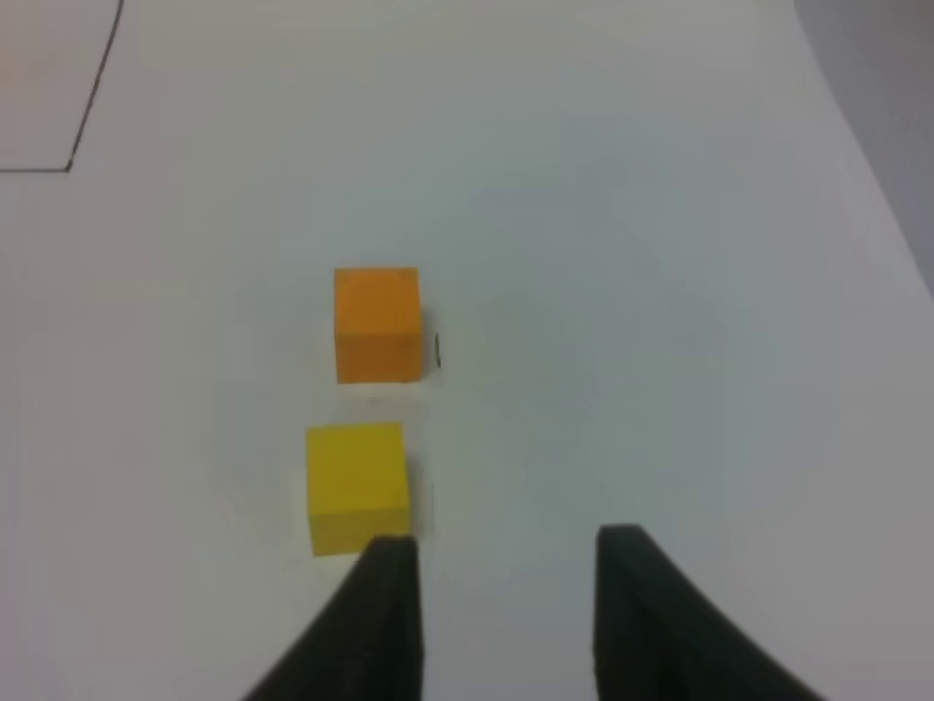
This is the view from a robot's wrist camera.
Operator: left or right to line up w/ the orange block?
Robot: left
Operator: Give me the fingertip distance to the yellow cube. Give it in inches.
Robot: 9.2
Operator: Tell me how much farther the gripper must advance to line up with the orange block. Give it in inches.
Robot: 11.0
